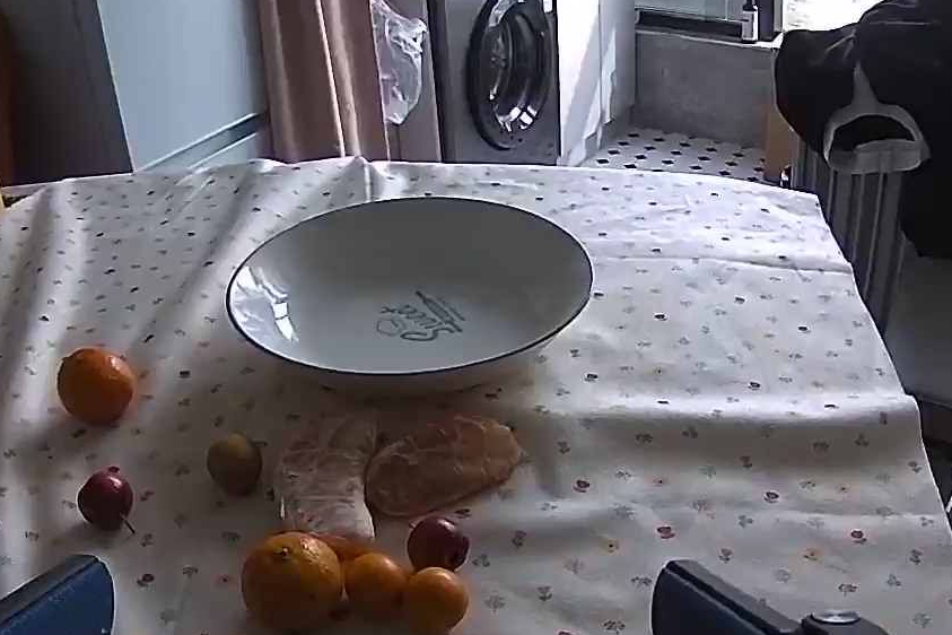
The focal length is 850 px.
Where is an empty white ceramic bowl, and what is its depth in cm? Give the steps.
Location: (409, 293)
Edge pixels: (225, 294), (591, 294)
Apparent size = 591 − 225 = 366 px
True size ≈ 20.6 cm
Depth = focal length × true size ÷ apparent size = 850 × 20.6 ÷ 366 = 47.8 cm
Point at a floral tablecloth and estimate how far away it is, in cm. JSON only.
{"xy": [693, 407], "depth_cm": 40.4}
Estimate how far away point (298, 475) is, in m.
0.371
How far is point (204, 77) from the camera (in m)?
1.321
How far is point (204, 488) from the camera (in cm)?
39.9
